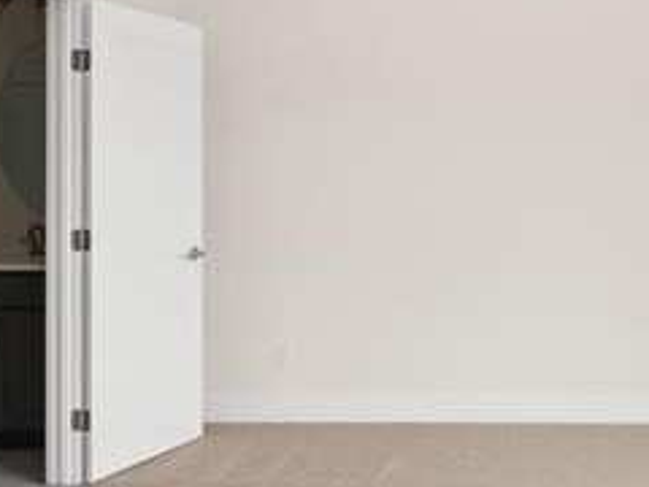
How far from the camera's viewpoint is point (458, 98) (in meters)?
4.54

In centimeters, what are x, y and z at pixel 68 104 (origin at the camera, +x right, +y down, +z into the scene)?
(-106, -62, 396)

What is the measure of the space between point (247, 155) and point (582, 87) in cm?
190

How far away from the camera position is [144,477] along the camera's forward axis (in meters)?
4.05

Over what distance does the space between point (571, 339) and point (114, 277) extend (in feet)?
7.59

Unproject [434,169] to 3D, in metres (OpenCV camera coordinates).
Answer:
(0.62, -0.41, 4.59)

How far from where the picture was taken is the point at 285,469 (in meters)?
4.01

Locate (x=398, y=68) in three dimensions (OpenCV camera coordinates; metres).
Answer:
(0.42, -0.97, 4.61)

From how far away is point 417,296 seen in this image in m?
4.64

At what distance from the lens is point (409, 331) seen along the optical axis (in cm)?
466

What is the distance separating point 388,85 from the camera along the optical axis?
463 centimetres

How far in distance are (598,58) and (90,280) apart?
275cm

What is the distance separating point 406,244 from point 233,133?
3.75ft

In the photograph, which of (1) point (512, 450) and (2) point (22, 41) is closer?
(1) point (512, 450)

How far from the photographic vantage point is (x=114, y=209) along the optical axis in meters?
4.06

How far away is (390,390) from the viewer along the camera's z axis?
4.69 meters

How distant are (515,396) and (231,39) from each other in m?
2.53

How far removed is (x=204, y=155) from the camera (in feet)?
16.0

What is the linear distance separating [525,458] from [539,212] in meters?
1.34
